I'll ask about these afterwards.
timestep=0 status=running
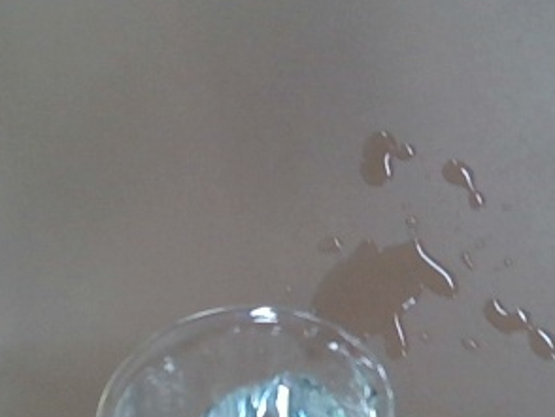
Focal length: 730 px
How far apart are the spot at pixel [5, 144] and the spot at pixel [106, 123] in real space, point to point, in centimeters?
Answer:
About 7.7 cm.
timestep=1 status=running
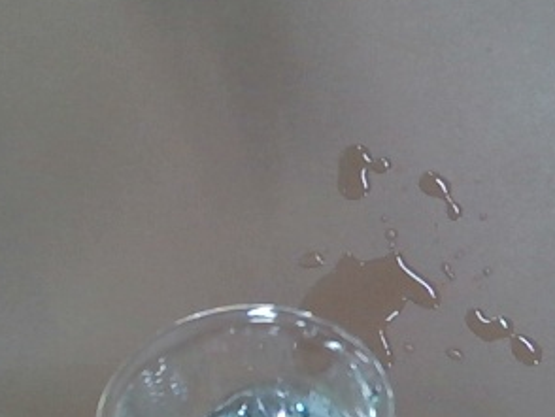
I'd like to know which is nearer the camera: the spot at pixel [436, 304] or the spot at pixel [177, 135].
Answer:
The spot at pixel [436, 304].
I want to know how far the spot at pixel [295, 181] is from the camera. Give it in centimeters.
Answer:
About 39.3 cm.
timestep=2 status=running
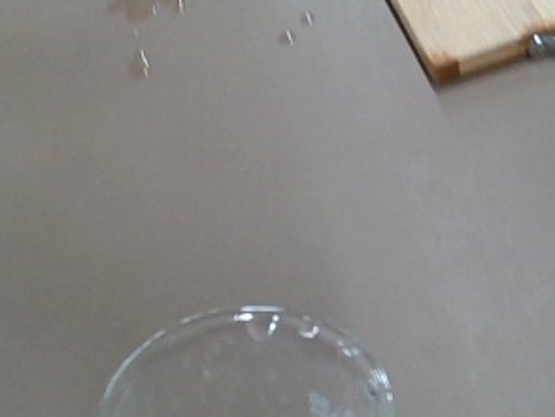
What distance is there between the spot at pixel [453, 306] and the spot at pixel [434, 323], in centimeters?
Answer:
About 1.3 cm.
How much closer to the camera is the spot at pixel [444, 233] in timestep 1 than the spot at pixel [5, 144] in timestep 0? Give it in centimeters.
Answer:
11.5 cm.
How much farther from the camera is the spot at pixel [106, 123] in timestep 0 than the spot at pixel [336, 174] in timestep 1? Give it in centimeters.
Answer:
6.4 cm.
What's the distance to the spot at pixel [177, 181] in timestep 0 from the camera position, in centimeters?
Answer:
About 42.1 cm.
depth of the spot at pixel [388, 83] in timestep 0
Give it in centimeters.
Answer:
About 38.6 cm.
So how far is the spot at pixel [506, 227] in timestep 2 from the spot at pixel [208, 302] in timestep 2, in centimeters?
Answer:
About 16.6 cm.
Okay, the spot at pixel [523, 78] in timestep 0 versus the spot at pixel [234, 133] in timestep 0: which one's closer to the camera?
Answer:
The spot at pixel [523, 78] in timestep 0.
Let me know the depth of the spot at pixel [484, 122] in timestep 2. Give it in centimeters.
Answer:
About 42.6 cm.
